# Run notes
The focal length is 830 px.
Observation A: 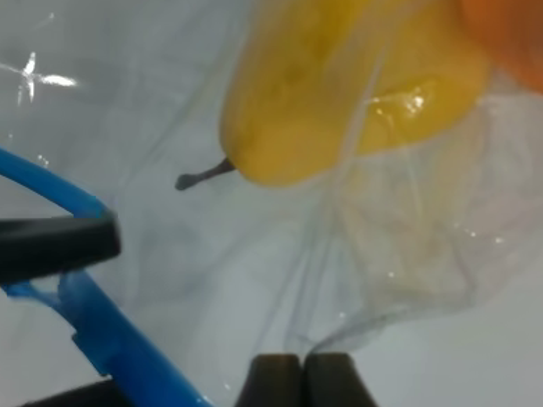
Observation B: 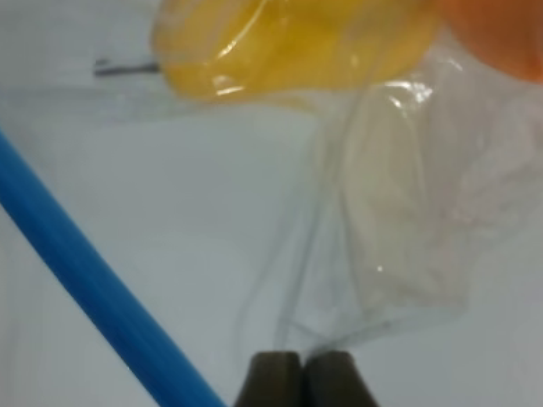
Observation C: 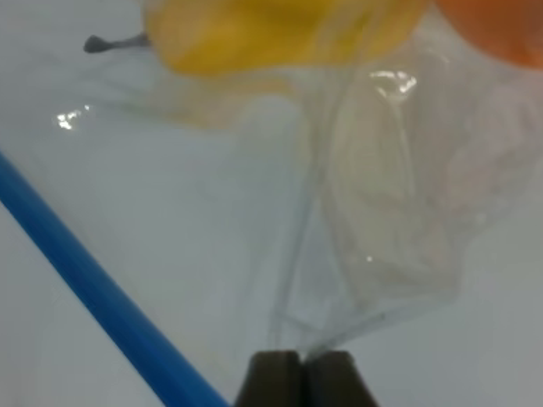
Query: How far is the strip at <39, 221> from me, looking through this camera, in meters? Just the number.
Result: 0.297
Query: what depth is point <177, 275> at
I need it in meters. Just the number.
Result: 0.264
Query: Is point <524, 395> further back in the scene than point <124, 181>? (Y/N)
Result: N.
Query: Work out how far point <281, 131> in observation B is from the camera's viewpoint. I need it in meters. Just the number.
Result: 0.253
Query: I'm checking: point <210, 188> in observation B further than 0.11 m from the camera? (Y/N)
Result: Y.
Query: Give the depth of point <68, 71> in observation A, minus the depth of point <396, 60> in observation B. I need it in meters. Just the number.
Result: 0.094
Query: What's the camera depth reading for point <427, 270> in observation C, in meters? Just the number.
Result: 0.220
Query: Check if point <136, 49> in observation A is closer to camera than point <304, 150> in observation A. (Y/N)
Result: N.
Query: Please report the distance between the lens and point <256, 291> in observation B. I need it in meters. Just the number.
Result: 0.255
